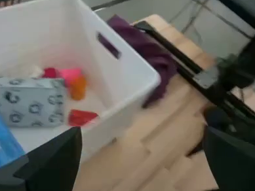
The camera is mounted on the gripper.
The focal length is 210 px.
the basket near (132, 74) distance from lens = 0.44 metres
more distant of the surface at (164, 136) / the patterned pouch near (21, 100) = The surface at (164, 136)
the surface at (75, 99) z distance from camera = 0.57 metres
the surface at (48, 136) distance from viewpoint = 0.50 metres
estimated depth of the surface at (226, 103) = 0.69 metres
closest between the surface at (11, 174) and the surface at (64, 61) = The surface at (11, 174)
